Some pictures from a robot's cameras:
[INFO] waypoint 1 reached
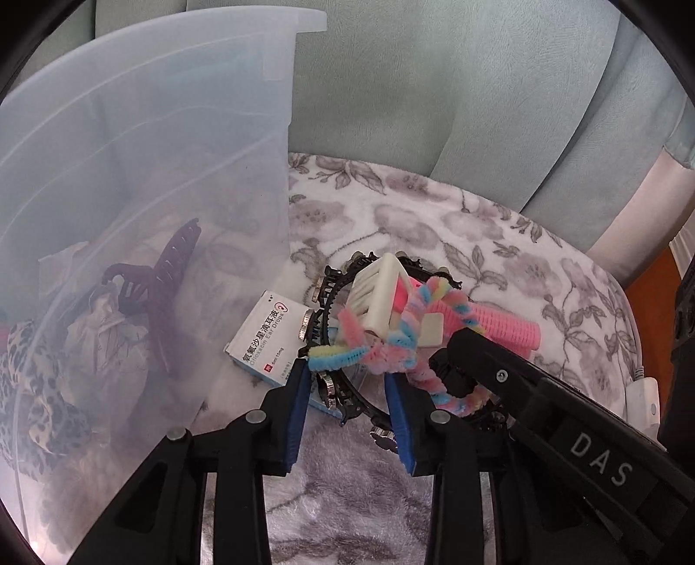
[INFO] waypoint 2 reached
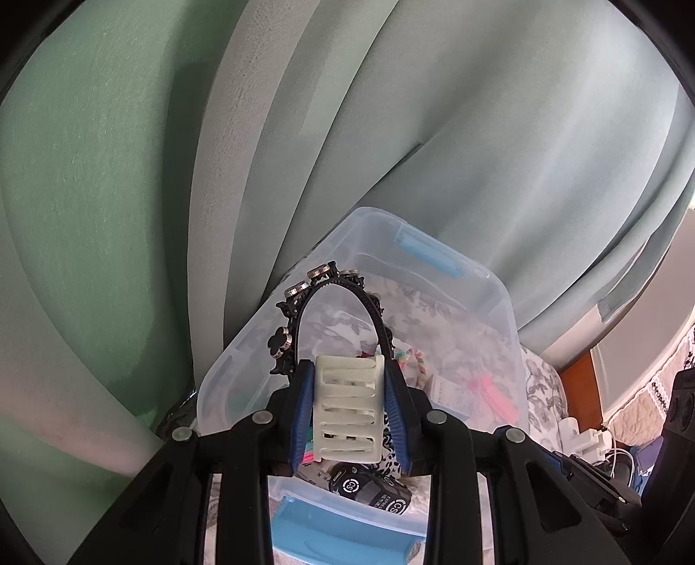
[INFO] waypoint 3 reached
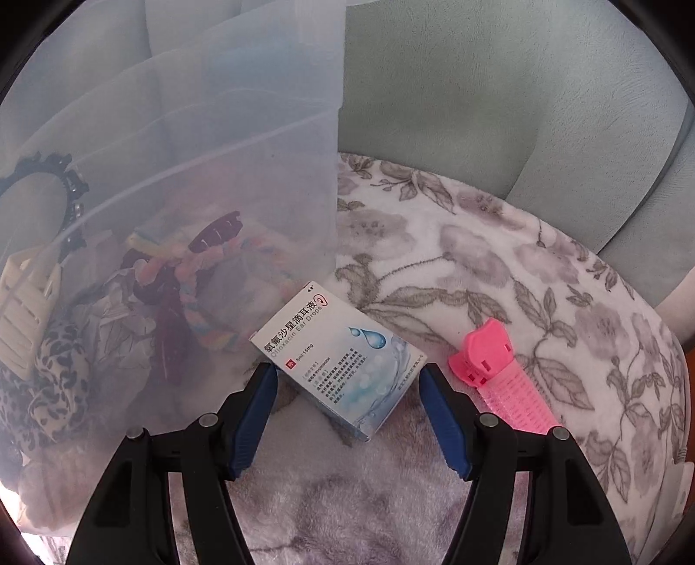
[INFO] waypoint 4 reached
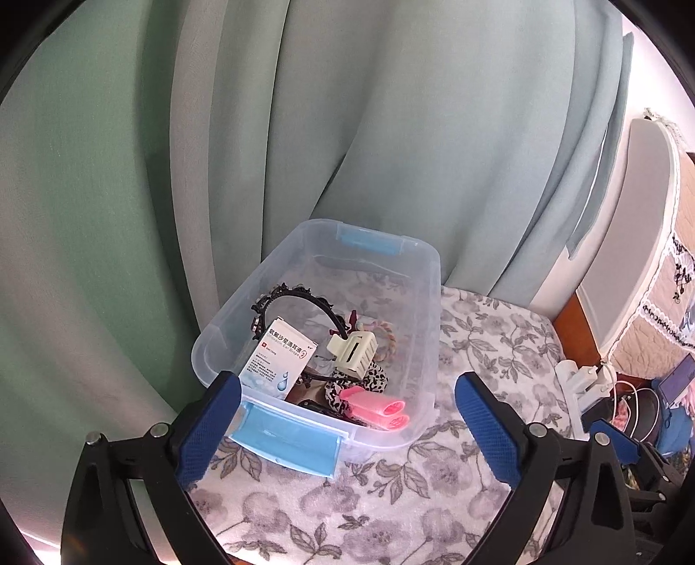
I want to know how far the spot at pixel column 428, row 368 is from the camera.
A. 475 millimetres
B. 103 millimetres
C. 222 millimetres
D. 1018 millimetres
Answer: C. 222 millimetres
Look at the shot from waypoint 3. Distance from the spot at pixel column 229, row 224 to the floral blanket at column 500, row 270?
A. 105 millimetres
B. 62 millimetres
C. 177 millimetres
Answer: C. 177 millimetres
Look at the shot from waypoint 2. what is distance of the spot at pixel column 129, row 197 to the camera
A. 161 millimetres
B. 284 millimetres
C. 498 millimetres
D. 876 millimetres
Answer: A. 161 millimetres
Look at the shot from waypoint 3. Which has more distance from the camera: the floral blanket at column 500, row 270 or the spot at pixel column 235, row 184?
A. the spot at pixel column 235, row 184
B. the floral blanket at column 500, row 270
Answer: B. the floral blanket at column 500, row 270
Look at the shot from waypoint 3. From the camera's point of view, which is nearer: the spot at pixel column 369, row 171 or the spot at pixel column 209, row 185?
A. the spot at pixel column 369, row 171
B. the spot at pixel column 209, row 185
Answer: B. the spot at pixel column 209, row 185
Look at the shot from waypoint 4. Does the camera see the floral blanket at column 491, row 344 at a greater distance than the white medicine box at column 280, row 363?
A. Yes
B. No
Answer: A. Yes
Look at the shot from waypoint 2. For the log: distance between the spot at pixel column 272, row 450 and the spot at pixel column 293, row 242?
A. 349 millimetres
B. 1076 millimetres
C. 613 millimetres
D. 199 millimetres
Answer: A. 349 millimetres
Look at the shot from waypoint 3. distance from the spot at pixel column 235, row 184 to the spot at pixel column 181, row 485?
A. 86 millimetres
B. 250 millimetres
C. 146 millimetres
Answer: C. 146 millimetres
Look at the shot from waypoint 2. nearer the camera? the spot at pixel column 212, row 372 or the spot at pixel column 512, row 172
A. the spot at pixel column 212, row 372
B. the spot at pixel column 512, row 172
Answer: A. the spot at pixel column 212, row 372
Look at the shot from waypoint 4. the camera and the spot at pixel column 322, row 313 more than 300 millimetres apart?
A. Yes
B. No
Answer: A. Yes
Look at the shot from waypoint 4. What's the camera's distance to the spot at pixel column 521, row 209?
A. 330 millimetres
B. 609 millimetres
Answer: A. 330 millimetres
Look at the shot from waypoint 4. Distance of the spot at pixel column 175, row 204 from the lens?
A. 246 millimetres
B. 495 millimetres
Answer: A. 246 millimetres
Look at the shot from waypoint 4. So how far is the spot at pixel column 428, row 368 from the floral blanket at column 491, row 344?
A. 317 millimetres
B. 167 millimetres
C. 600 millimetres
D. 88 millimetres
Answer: A. 317 millimetres
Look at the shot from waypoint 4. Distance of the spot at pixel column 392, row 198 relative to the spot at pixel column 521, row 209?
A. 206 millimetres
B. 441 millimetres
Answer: A. 206 millimetres
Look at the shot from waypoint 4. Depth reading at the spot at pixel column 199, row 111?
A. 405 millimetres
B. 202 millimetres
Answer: B. 202 millimetres
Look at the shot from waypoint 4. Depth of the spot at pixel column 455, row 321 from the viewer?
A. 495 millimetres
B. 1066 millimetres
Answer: A. 495 millimetres
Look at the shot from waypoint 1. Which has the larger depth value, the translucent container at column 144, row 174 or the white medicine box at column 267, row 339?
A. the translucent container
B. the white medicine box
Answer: B. the white medicine box
